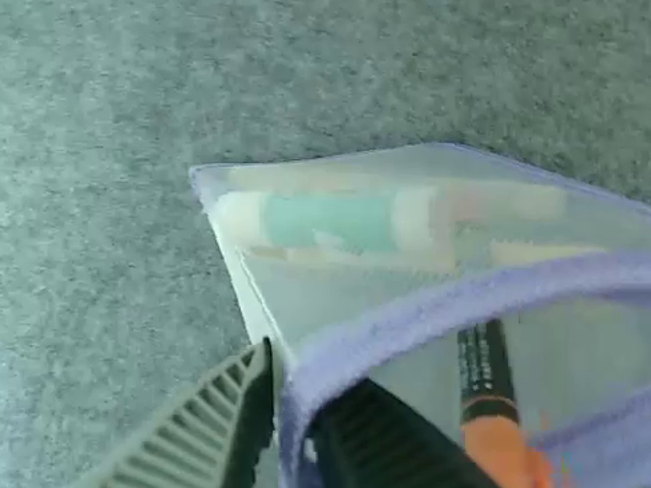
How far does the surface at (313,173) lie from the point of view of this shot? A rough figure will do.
11 inches
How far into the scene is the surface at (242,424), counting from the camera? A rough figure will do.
4 inches
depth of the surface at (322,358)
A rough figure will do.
4 inches
